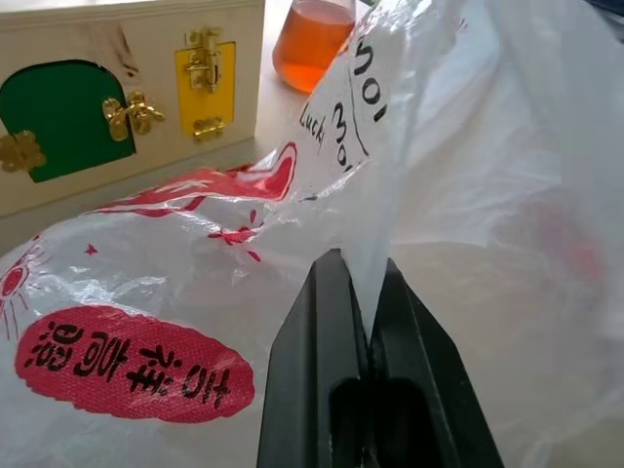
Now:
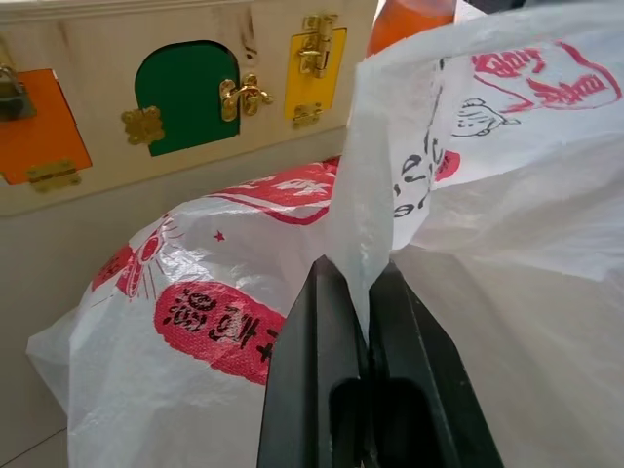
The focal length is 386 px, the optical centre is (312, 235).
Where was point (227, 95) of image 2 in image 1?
[112, 114]
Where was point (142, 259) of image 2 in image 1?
[3, 294]
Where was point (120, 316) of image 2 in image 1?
out of view
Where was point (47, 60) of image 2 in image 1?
out of view
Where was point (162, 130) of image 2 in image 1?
[42, 154]
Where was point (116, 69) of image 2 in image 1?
out of view
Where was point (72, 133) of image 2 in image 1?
out of view
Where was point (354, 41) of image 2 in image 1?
[245, 54]
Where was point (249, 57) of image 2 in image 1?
[130, 75]
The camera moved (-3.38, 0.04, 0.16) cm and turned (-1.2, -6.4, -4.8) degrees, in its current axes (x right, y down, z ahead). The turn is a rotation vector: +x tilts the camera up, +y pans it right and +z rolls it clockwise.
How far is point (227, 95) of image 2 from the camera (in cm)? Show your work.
In image 1: (112, 114)
Lens distortion: small
With the camera's turn undone = (112, 114) rotated by (1.2, 6.4, 4.8) degrees = (173, 97)
Shift in x = 173 - 227 = -54 px
Pixels from centre = 173 - 312 = -139 px
Depth = (focal length * move right - pixels from centre * move ahead) / shift = (386 * (-3.38) - (-139) * 0.16) / (-54) = (-1304.68 - (-22.24)) / (-54) = -1282.44 / (-54) = 23.7 cm
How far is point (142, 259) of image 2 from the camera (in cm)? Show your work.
In image 1: (3, 294)
Lens distortion: too large to triangulate
Depth ≈ 14.9 cm
